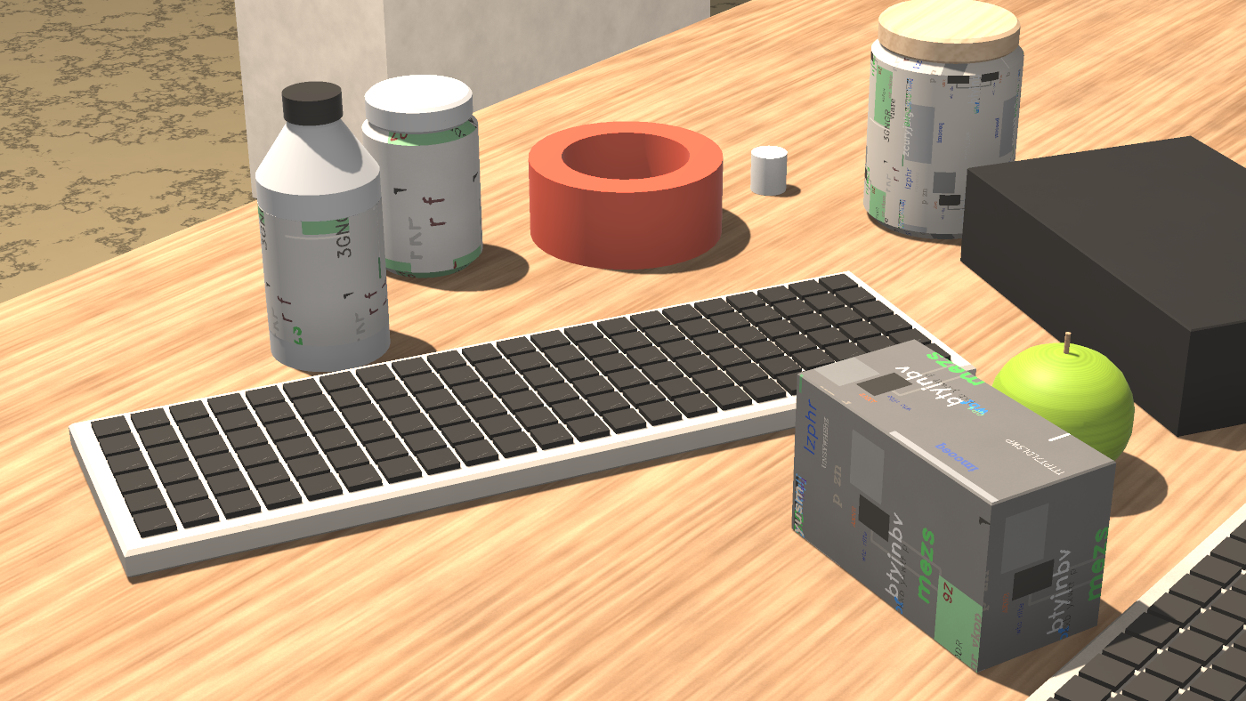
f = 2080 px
Between the spot at pixel (587, 321) and the box at (951, 502), the one more in the foreground is the box at (951, 502).
The jar at (426, 173) has a depth from the camera of 115.7 cm.
The estimated depth of the cap at (768, 170) from the camera is 129.1 cm.
The z-distance from the camera to the spot at pixel (894, 604) is 88.6 cm.
Out of the spot at pixel (938, 463) and the spot at pixel (853, 149), the one further from the camera is the spot at pixel (853, 149).
The depth of the spot at pixel (874, 171) is 124.2 cm.
Of the two, the spot at pixel (571, 418) and the spot at pixel (944, 574), the farther is the spot at pixel (571, 418).
